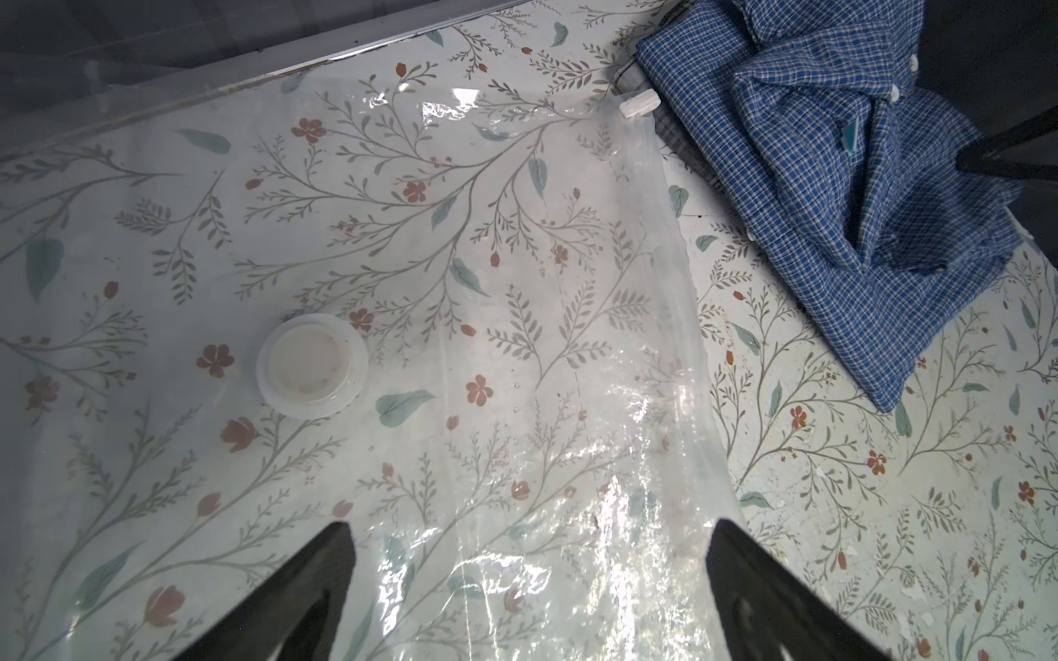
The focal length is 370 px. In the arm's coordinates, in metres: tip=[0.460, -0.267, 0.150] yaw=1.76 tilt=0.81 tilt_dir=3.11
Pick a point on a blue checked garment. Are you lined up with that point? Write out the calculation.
Blue checked garment: at (843, 216)
Going straight down, the gripper lands at: (478, 492)
Offset right in the picture ~ 0.263 m
Offset up in the picture ~ 0.180 m
Picture right, in the arm's axes = (cos(yaw), sin(yaw)) = (cos(1.76), sin(1.76)) = (-0.188, 0.982)
Picture up, in the arm's axes = (-sin(yaw), cos(yaw)) = (-0.982, -0.188)
Move = offset right * picture right + offset up * picture up = 0.263 * (-0.188, 0.982) + 0.180 * (-0.982, -0.188) = (-0.226, 0.224) m
Target = tip + move = (0.460, -0.267) + (-0.226, 0.224) = (0.234, -0.043) m
Length of the move = sqrt((-0.226)**2 + 0.224**2) = 0.318 m
Lined up (within 0.02 m)? 0.318 >= 0.02, so no
